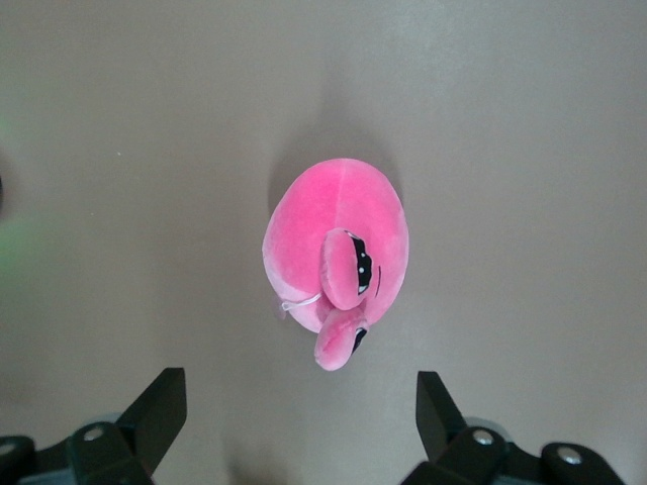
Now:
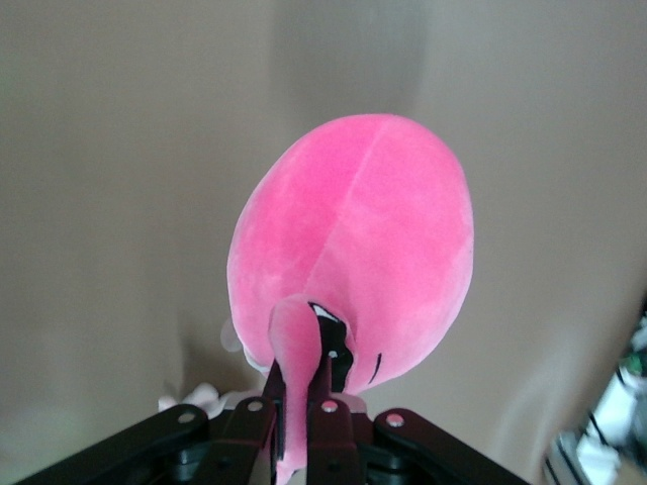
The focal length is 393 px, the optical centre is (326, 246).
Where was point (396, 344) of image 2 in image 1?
moved
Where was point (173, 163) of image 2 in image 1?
[212, 318]
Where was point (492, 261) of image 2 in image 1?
[527, 392]
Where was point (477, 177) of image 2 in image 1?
[503, 318]
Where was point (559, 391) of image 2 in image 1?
out of view
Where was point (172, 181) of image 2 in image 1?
[211, 333]
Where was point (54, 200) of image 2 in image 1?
[103, 353]
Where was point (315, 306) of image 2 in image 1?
moved
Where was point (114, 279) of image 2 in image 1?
hidden
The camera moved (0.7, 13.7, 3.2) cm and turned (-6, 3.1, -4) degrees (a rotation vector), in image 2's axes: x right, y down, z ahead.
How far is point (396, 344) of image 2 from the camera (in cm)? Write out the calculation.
Match in image 1: it moved, so can't triangulate
Estimated depth ≈ 19.3 cm
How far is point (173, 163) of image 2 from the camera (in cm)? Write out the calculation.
Match in image 1: (212, 318)
Lens distortion: small
Without the rotation = (212, 318) rotated by (6, -3.1, 4) degrees = (187, 268)
Parallax in y = 268 − 163 = 105 px
Pixels from centre = 268 − 246 = 22 px
Depth = (focal length × move down − pixels from centre × move ahead) / parallax = (393 × 13.7 − 22 × 3.2) / 105 = (5384.1 − 70.4) / 105 = 5313.7 / 105 = 50.6 cm
